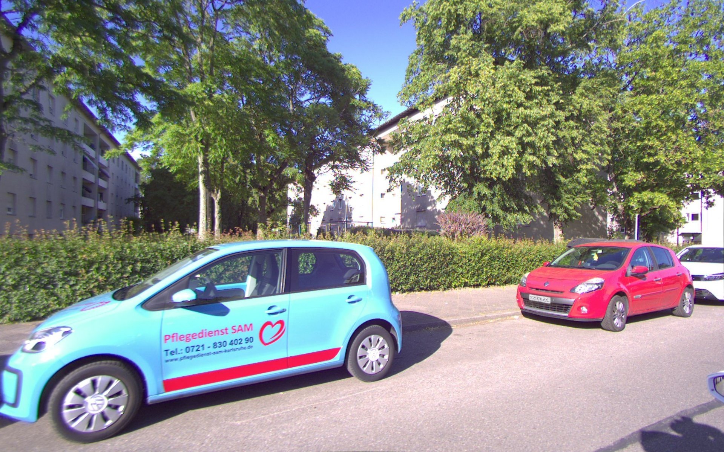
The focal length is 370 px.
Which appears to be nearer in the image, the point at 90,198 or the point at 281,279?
the point at 281,279

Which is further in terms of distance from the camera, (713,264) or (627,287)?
(713,264)

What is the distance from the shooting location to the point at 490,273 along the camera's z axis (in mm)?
10793

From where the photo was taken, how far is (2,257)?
5.47m

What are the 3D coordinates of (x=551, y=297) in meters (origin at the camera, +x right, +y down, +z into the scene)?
(3.31, 1.16, 6.59)

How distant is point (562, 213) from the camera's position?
739 inches

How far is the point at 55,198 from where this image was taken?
1259 inches

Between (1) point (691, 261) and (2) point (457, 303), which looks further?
(1) point (691, 261)

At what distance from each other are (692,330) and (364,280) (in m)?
6.18

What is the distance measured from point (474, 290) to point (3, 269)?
9.49 meters

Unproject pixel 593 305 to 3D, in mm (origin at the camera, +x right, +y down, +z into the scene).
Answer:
(3768, 1215, 6124)

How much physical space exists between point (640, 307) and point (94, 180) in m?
52.9

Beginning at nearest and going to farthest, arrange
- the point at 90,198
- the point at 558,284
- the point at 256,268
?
1. the point at 256,268
2. the point at 558,284
3. the point at 90,198

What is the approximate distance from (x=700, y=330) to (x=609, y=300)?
172 centimetres

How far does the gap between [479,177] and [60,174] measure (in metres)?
36.9

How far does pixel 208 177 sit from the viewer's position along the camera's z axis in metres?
17.0

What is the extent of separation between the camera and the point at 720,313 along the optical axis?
7.85 meters

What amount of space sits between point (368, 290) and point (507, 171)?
13075mm

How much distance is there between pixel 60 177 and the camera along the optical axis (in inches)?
1331

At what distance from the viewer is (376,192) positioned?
145 ft

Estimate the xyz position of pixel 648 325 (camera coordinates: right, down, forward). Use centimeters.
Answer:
(509, 167, 665)

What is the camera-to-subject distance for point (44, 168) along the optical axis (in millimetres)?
29552

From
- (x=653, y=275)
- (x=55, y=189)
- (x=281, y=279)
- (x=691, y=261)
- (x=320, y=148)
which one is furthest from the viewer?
(x=55, y=189)
